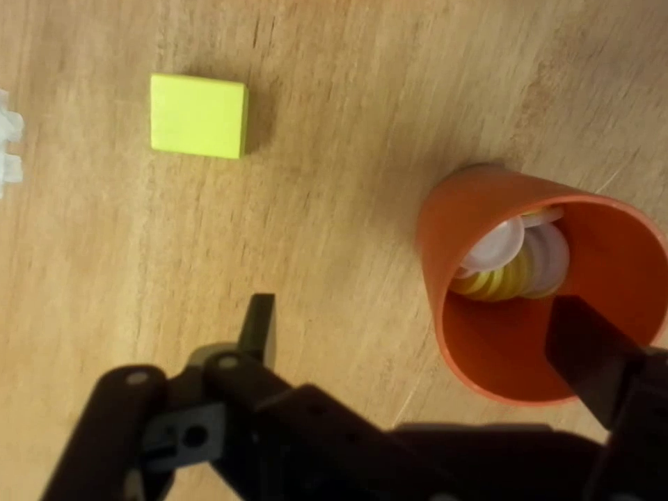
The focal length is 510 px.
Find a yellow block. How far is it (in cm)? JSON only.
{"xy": [198, 117], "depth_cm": 19.2}
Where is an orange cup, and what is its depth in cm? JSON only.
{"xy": [451, 209], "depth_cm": 19.1}
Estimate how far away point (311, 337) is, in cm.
26.4
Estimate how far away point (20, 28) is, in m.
0.204
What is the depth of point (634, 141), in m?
0.228
